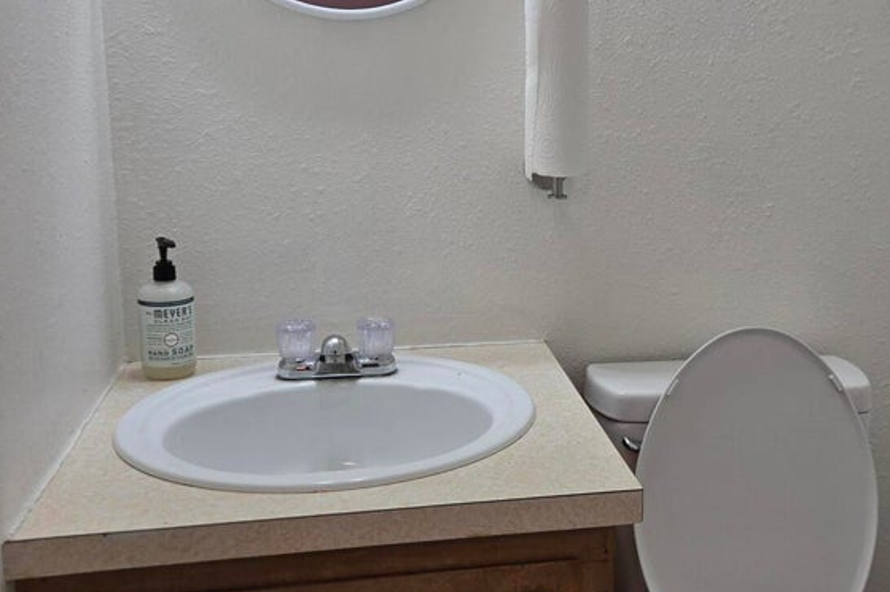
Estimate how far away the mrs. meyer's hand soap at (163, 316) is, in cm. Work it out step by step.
Edge pixels: (162, 236), (169, 380)
Physical span: about 19.0 cm
Span in the image = sqrt((169 - 162)^2 + (380 - 236)^2) = 144 px
Focal length: about 1080 px
Distance from the camera = focal length * physical span / span in the image = 1080 * 19.0 / 144 = 142.5 cm
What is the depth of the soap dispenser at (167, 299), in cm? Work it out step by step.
Edge pixels: (162, 236), (170, 380)
Physical span: about 19.0 cm
Span in the image = sqrt((170 - 162)^2 + (380 - 236)^2) = 144 px
Distance from the camera = focal length * physical span / span in the image = 1080 * 19.0 / 144 = 142.5 cm
